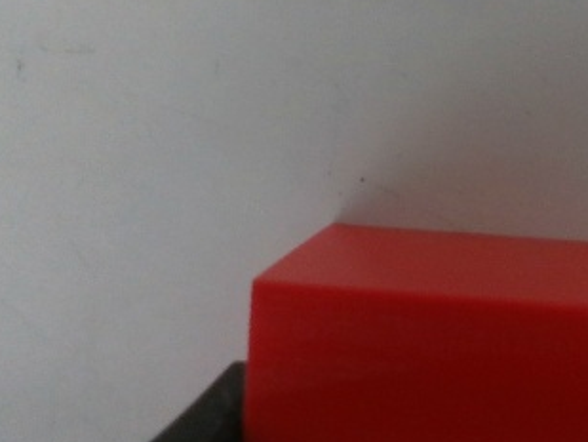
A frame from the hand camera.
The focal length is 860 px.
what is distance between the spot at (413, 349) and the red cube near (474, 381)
around 0.008m
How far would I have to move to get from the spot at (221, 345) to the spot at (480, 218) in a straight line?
around 0.046m
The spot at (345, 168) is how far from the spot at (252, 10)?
around 0.028m
